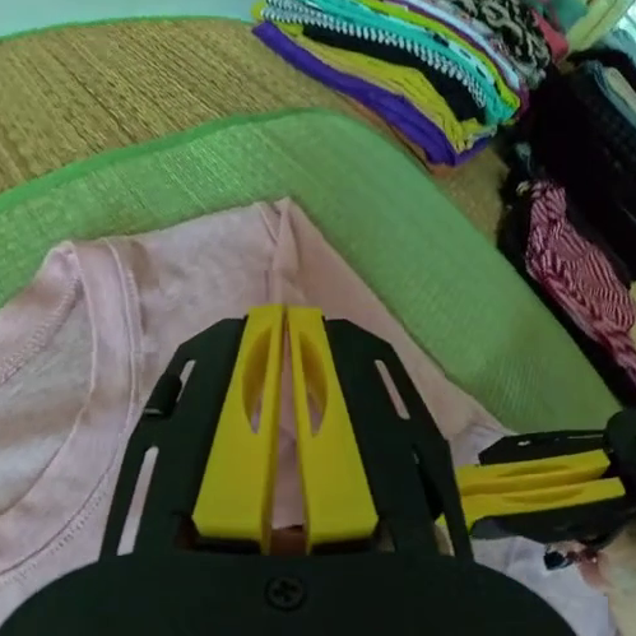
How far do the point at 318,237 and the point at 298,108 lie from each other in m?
0.232

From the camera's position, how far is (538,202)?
58.9cm

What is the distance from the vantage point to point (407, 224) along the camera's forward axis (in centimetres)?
40.5

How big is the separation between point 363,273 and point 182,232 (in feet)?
0.537

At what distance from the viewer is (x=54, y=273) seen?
0.184 m

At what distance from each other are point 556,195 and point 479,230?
26.6 centimetres

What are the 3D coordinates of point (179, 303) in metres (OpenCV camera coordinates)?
(-0.090, -0.009, 0.223)

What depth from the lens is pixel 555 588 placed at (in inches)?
10.18

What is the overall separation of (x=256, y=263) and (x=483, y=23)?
47.1 centimetres

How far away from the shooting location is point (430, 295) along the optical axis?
36.4 centimetres

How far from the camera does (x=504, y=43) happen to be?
0.374 m

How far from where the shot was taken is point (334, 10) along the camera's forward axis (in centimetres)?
42.4

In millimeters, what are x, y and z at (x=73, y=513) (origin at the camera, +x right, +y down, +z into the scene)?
(-123, 100, 139)

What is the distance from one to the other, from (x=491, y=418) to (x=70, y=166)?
42.6 centimetres

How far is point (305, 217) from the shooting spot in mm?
314

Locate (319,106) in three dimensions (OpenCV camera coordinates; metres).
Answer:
(0.006, -0.301, 0.462)

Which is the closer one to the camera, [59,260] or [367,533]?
[367,533]

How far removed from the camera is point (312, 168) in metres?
0.367

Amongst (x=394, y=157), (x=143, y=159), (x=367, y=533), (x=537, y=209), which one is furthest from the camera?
(x=537, y=209)

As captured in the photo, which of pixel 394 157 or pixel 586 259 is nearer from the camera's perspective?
pixel 394 157

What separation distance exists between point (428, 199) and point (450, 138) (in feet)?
0.345

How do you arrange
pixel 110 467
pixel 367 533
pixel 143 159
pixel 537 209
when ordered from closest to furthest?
pixel 367 533, pixel 110 467, pixel 143 159, pixel 537 209

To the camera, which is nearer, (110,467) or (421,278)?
(110,467)
